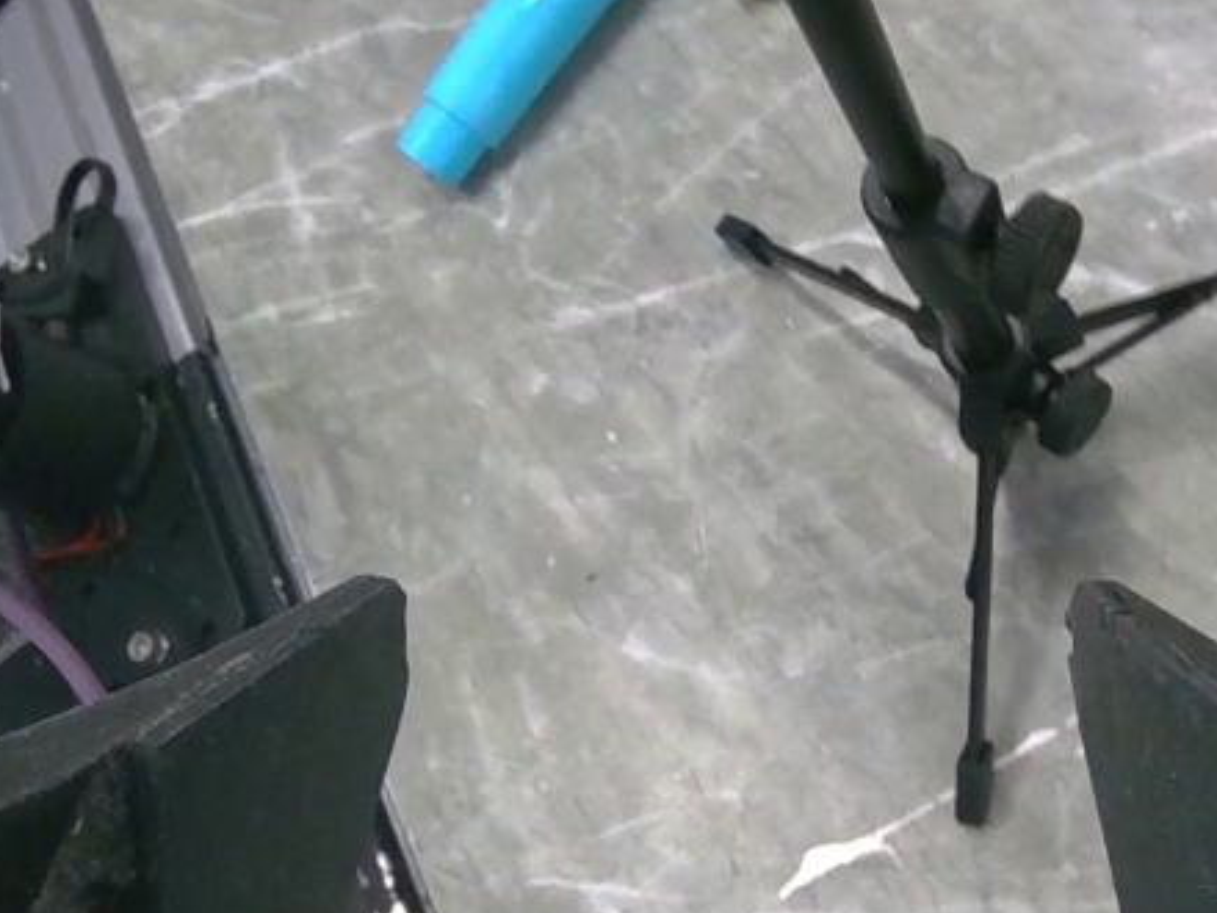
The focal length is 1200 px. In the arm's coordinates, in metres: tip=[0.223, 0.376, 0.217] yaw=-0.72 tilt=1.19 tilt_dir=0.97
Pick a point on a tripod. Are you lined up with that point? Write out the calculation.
Tripod: at (977, 255)
Where the gripper would land if lowered straight down: (966, 731)
Error right in the picture ≈ 0.026 m
Error up in the picture ≈ 0.068 m
Picture right, in the arm's axes = (cos(yaw), sin(yaw)) = (cos(-0.72), sin(-0.72)) = (0.752, -0.659)
Picture up, in the arm's axes = (-sin(yaw), cos(yaw)) = (0.659, 0.752)
Move = error right × picture right + error up × picture up = 0.026 × (0.752, -0.659) + 0.068 × (0.659, 0.752) = (0.064, 0.034) m
New position = tip + move = (0.223, 0.376) + (0.064, 0.034) = (0.287, 0.410) m
Distance to move = √(0.064² + 0.034²) = 0.072 m
Lined up (within 0.02 m)? 0.072 ≥ 0.02, so no
